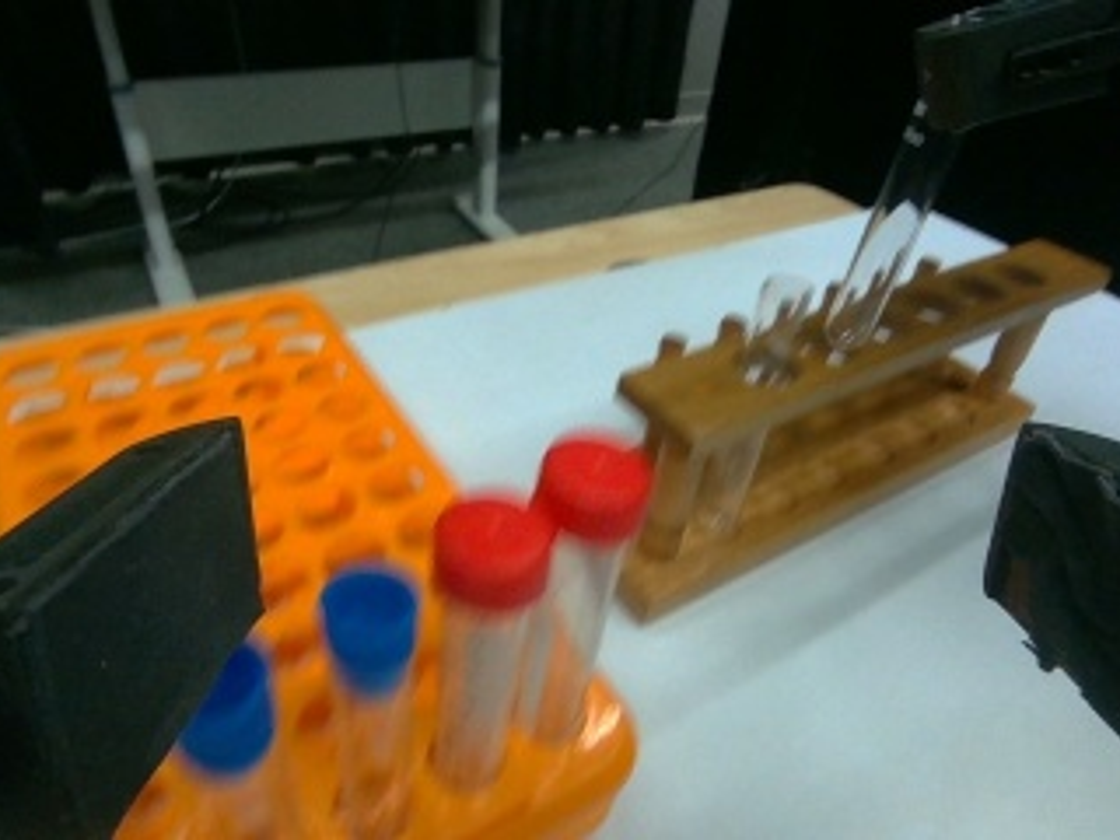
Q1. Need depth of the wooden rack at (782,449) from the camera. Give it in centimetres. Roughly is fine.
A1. Approx. 32 centimetres.

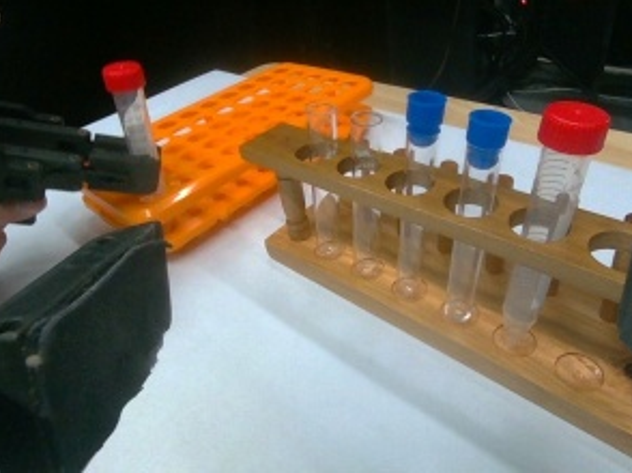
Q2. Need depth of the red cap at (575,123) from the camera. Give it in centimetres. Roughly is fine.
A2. Approx. 15 centimetres.

